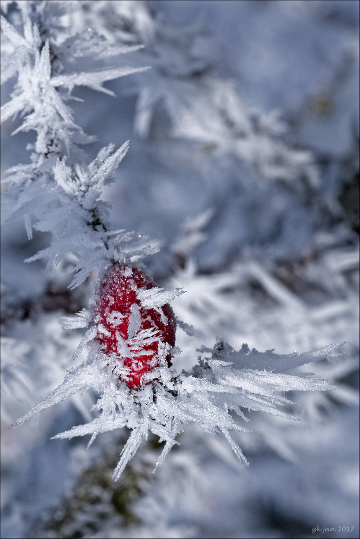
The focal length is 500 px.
1. Could you estimate how far the frost-covered rosehip at [133, 323] is from the camera?
Options: 0.108 m | 0.072 m | 0.032 m | 0.048 m
0.072 m
2. Okay, and how long is the frost-covered rosehip at [133, 323]?
Options: 0.018 m | 0.039 m
0.018 m
3. How wide is the frost-covered rosehip at [133, 323] from the gripper's point of view?
Options: 0.012 m | 0.025 m
0.012 m
